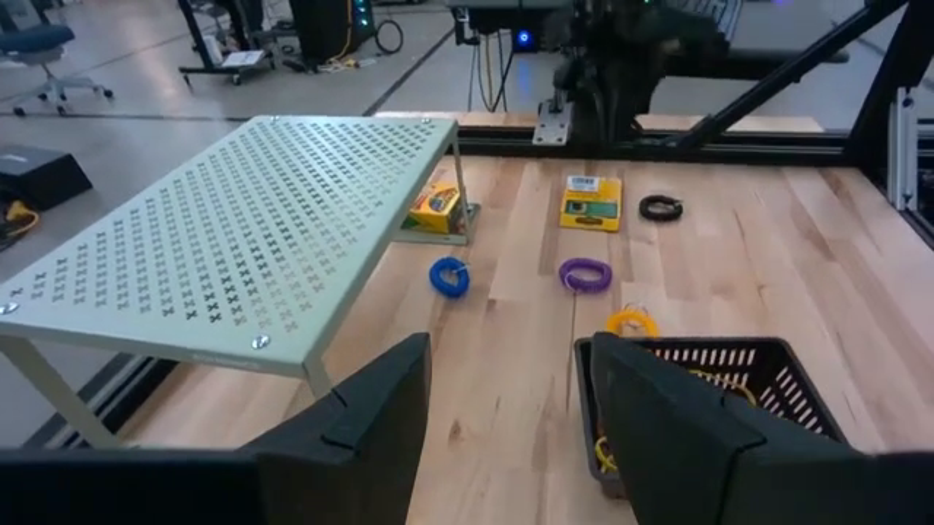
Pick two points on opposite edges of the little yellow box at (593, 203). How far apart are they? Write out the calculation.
True size: about 7.3 cm
Endpoints: (563, 200), (621, 206)
Size in pixels = sqrt((621 - 563)^2 + (206 - 200)^2) = 58 px
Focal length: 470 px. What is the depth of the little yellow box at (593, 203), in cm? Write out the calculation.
Distance = focal length * true size / size in pixels = 470 * 7.3 / 58 = 59.2 cm
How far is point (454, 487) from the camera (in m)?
0.334
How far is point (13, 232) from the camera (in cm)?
236.5
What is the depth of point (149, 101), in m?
3.916
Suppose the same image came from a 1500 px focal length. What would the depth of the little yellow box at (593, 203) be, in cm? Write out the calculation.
Distance = focal length * true size / size in pixels = 1500 * 7.3 / 58 = 188.8 cm
